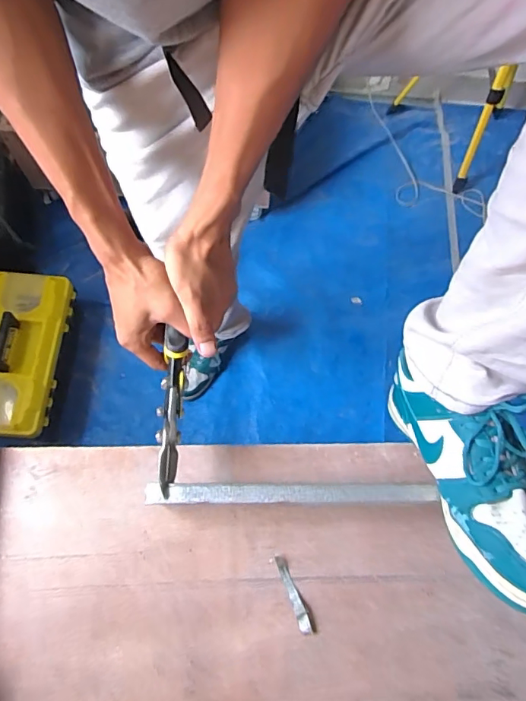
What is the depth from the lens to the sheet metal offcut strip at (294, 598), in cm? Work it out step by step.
Opposite edges: (281, 556), (309, 634)
Actual size across the view ≈ 8.1 cm
Size in pixels = √((309 − 281)² + (634 − 556)²) = 83 px
Focal length ≈ 470 px
Distance from the camera = focal length × actual size ÷ size in pixels = 470 × 8.1 ÷ 83 = 45.9 cm
